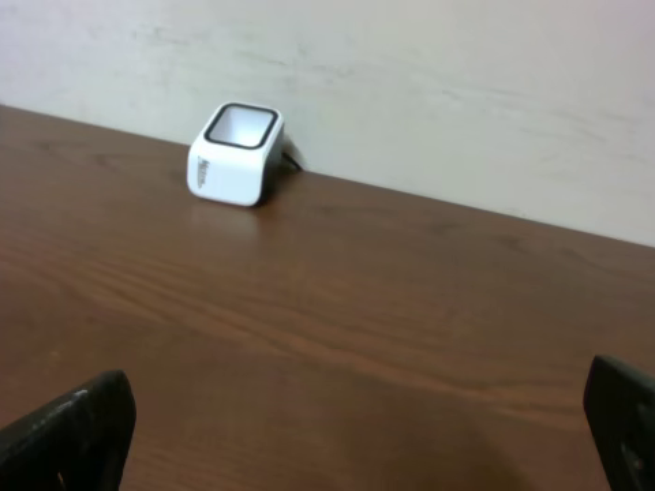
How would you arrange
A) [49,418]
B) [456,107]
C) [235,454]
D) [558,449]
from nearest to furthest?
[49,418], [235,454], [558,449], [456,107]

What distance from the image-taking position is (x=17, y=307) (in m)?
0.34

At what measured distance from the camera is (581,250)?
0.54 m

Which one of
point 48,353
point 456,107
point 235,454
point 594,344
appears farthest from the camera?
point 456,107

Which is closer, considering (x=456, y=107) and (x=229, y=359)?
(x=229, y=359)

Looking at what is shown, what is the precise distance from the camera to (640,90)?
48.7 centimetres

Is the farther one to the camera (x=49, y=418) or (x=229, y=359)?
(x=229, y=359)

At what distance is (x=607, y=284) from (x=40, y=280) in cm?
55.8

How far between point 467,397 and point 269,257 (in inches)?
8.88

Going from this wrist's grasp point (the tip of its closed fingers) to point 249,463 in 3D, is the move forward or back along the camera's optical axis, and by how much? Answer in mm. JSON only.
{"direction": "forward", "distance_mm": 164}

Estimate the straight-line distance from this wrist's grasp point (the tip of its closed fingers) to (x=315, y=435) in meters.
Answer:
0.20

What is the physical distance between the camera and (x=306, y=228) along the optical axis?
1.642ft

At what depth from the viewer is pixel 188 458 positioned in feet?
0.84

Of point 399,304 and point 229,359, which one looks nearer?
point 229,359

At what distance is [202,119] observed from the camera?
64.6cm

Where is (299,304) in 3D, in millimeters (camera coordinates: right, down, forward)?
(-24, 51, 386)

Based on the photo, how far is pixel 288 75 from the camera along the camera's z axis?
0.58 metres

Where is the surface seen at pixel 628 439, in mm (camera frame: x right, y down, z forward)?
(56, 36, 79)

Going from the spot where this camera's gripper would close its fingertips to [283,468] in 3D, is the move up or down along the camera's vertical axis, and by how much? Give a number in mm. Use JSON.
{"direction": "down", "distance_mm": 95}

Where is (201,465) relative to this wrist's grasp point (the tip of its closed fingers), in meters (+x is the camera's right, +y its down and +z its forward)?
(-0.076, 0.091, 0.160)

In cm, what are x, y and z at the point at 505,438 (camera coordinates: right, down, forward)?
(12.0, 13.0, 29.1)

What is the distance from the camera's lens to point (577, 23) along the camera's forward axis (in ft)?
1.55

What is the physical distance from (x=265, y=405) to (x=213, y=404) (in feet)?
0.11

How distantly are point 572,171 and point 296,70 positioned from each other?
1.243 feet

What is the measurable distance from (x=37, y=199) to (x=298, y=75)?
336 mm

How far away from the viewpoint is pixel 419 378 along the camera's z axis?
328mm

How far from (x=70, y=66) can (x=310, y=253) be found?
19.33 inches
